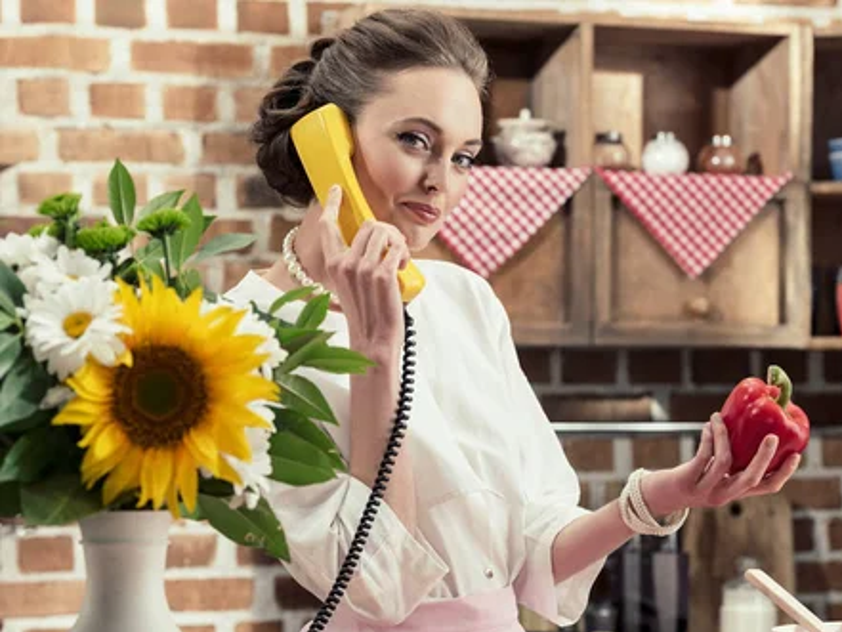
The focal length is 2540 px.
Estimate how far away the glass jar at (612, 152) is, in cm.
410.8
